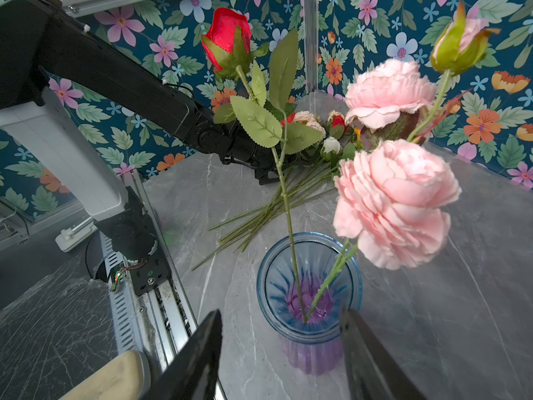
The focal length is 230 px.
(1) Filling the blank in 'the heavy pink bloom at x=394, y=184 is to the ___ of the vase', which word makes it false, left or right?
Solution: left
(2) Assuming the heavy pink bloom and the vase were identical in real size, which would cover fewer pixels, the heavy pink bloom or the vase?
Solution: the vase
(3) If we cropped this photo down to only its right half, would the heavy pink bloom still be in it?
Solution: yes
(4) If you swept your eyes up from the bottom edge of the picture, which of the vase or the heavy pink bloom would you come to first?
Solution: the vase
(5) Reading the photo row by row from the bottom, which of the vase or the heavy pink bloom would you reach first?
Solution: the vase
